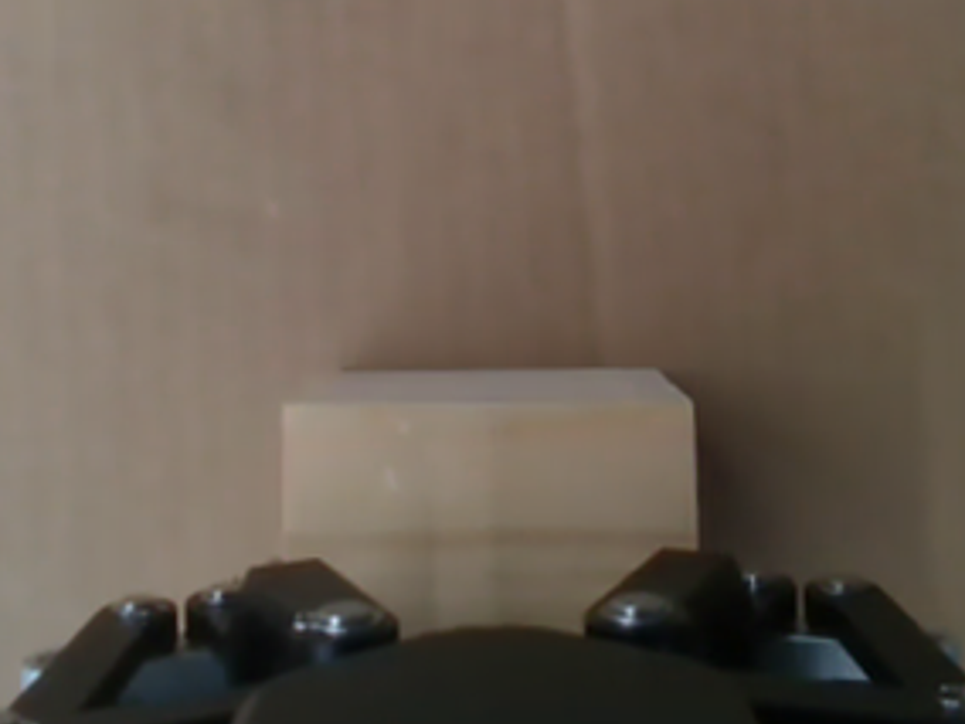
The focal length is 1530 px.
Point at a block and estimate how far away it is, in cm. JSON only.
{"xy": [490, 487], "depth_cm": 18.9}
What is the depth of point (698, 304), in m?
0.291
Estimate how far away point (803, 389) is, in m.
0.291
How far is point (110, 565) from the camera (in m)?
0.277
